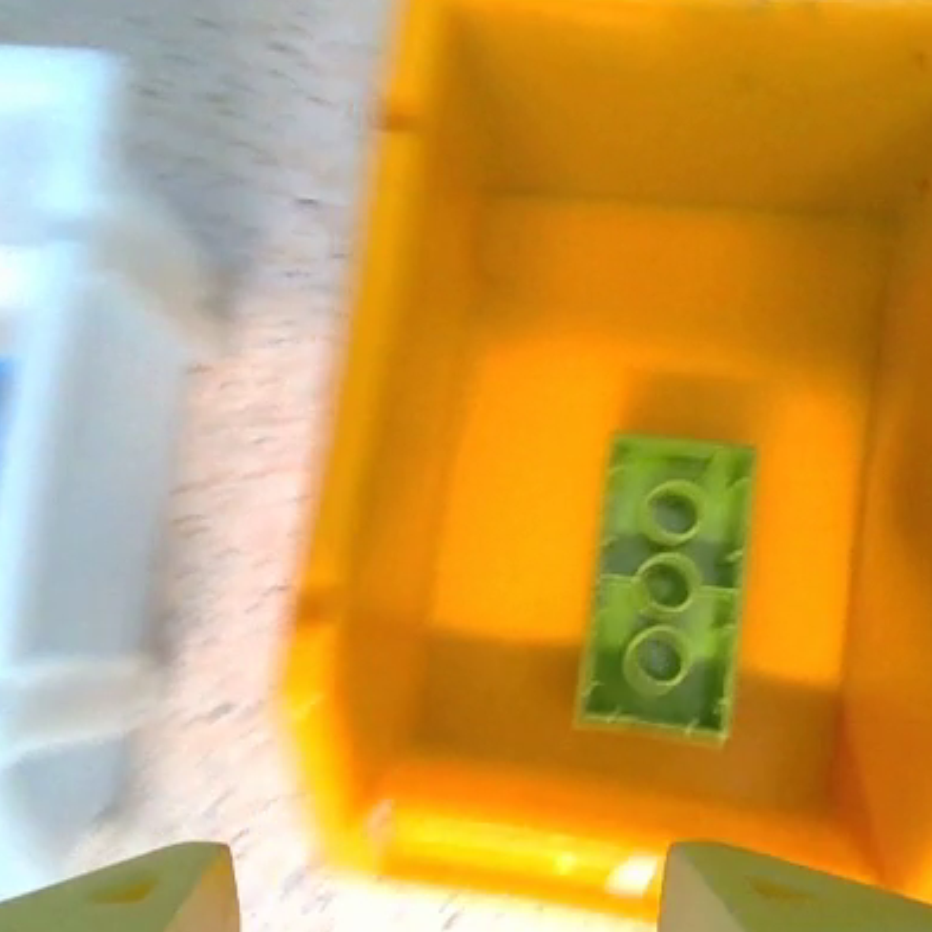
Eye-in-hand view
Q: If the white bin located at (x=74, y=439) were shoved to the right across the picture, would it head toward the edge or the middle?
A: the middle
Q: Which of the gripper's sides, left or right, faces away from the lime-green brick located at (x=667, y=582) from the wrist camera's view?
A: left
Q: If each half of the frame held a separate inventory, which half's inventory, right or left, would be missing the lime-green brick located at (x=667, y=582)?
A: left
